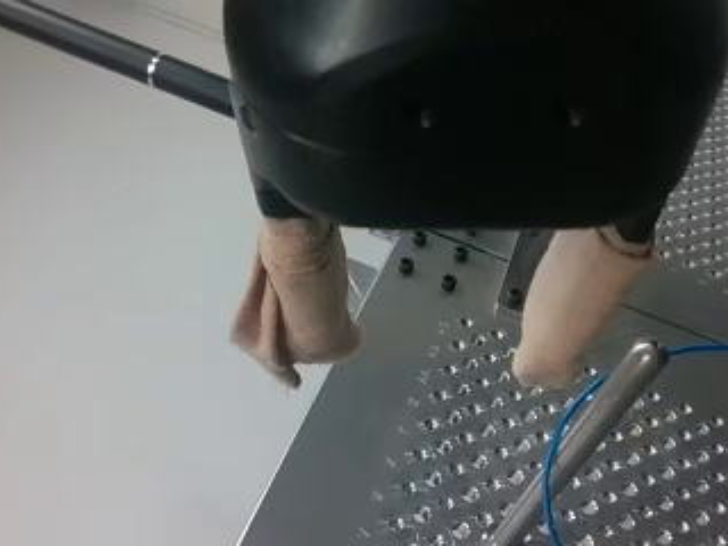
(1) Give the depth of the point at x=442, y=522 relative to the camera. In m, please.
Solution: The point at x=442, y=522 sits about 0.329 metres away.
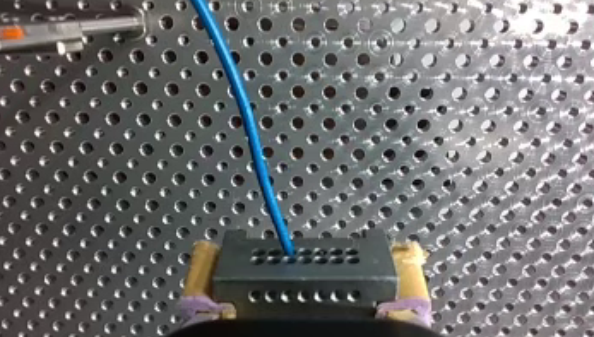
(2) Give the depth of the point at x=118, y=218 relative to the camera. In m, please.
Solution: The point at x=118, y=218 sits about 0.355 metres away.
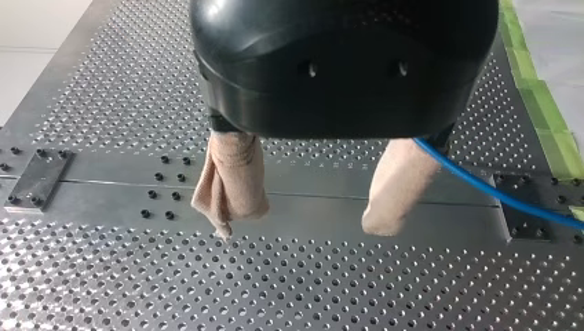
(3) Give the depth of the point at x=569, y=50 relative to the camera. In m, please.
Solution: The point at x=569, y=50 sits about 0.762 metres away.
